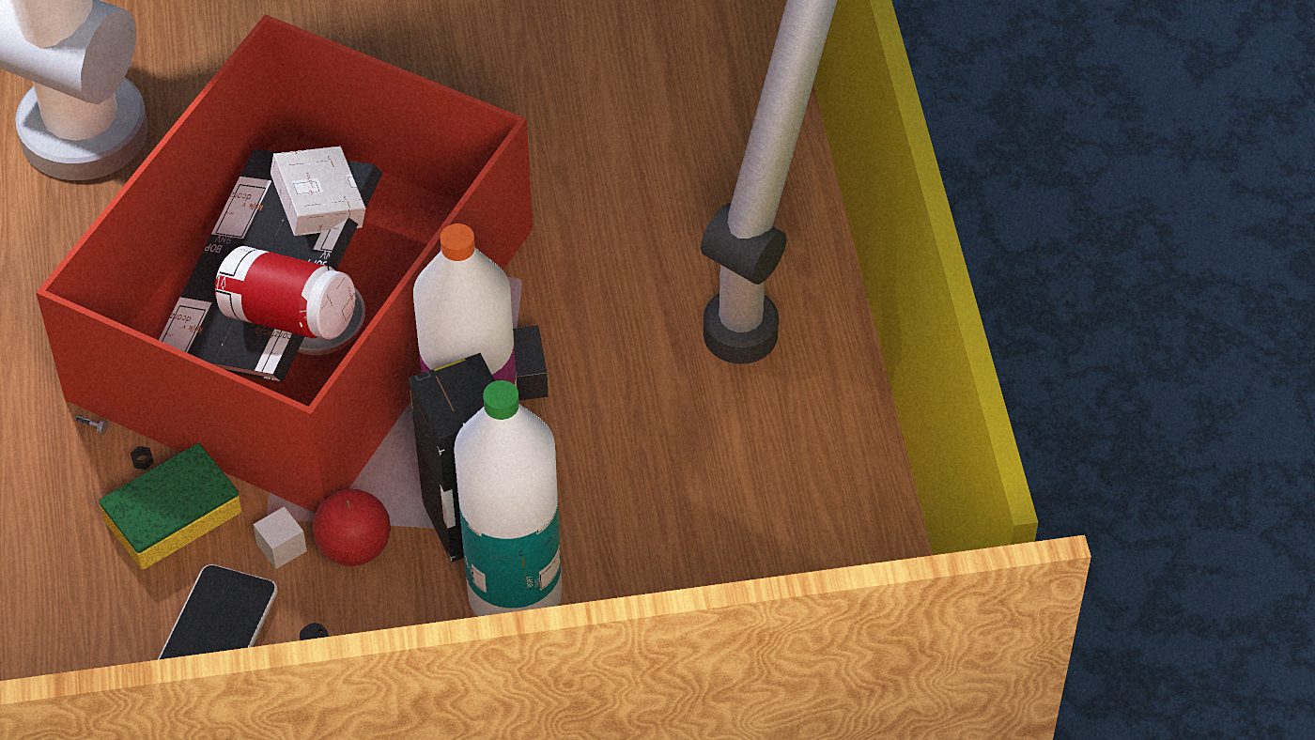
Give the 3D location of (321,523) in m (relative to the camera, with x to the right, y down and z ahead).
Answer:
(-0.311, 0.142, 2.791)

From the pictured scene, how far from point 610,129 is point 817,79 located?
224 mm

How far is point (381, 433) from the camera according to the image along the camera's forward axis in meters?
2.906

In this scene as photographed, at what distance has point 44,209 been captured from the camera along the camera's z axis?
3090 millimetres

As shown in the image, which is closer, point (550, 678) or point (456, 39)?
point (550, 678)

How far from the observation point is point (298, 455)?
279.7cm

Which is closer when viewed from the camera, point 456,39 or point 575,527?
point 575,527

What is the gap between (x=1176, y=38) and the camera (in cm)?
442.2

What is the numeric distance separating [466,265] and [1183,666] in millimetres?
1460

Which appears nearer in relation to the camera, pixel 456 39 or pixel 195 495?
pixel 195 495

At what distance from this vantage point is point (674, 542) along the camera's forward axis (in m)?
2.847

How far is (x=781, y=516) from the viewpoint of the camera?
286.4 centimetres

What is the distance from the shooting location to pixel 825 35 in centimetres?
272.7

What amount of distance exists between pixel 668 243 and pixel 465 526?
496 millimetres

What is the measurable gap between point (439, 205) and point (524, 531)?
0.540 m

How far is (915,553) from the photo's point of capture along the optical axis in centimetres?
283.9

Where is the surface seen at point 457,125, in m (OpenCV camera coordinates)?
(-0.198, -0.243, 2.990)
